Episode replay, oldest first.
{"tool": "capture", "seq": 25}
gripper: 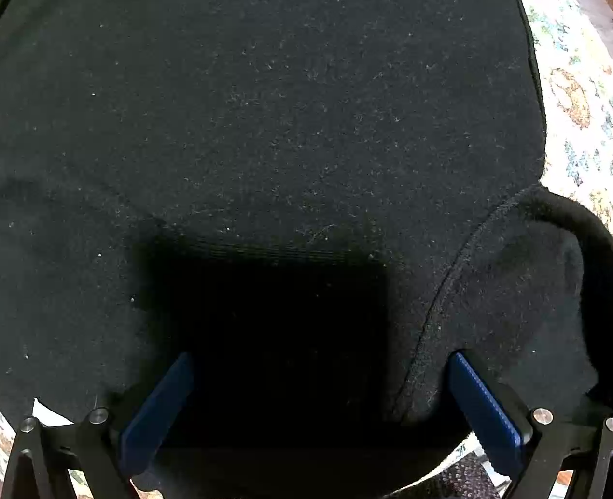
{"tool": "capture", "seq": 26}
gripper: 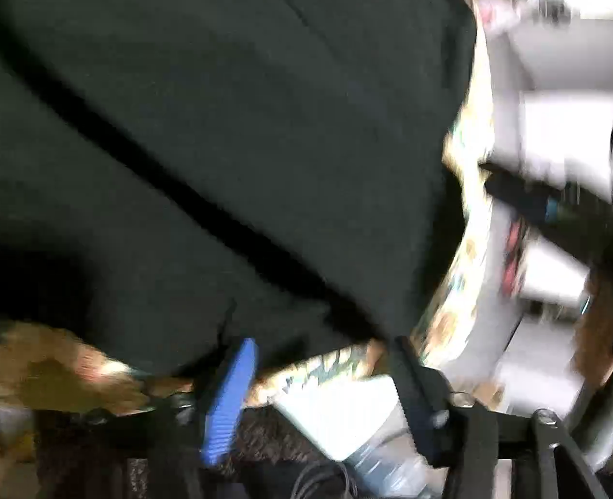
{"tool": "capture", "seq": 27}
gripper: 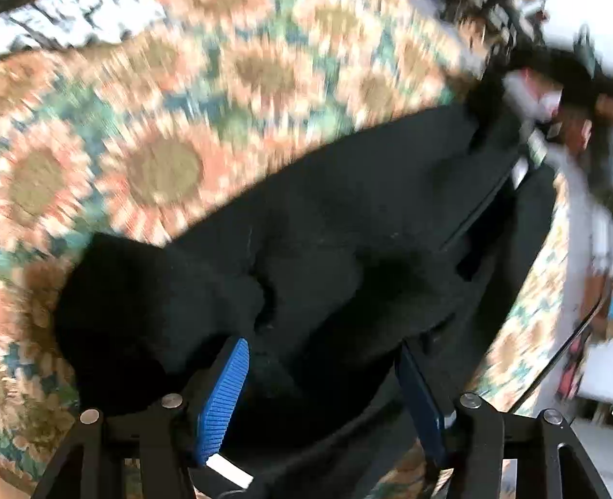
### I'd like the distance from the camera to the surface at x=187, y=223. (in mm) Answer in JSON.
{"value_mm": 169}

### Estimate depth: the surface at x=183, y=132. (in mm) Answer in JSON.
{"value_mm": 172}

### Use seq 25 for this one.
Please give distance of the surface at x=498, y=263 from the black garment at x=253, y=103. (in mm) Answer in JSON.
{"value_mm": 124}

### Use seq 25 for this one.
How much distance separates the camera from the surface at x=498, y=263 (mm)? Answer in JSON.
{"value_mm": 110}

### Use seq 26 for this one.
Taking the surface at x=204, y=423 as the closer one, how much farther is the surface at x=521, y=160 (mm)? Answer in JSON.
{"value_mm": 2233}

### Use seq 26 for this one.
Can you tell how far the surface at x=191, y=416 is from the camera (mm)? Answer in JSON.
{"value_mm": 65}

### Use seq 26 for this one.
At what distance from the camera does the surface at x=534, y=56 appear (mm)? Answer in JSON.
{"value_mm": 2159}

